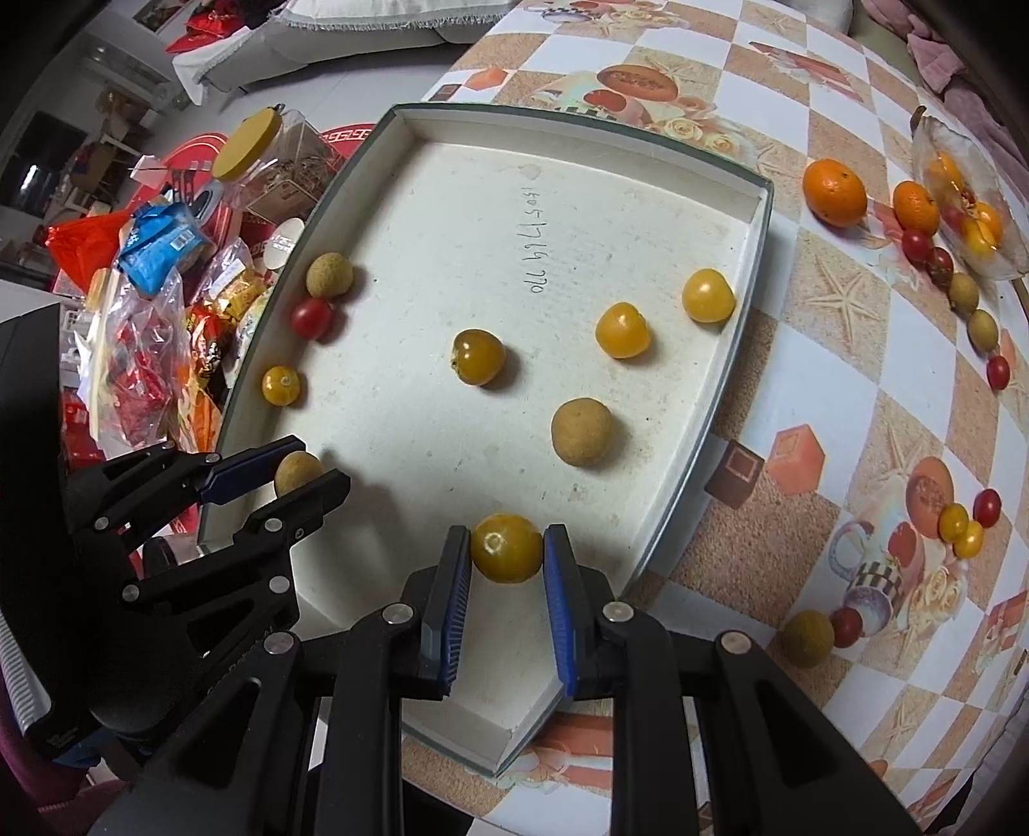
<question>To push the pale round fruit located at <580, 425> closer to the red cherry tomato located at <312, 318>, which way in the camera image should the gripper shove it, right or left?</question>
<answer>left</answer>
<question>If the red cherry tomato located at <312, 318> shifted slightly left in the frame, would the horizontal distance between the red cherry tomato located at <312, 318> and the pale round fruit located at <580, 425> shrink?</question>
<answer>no</answer>
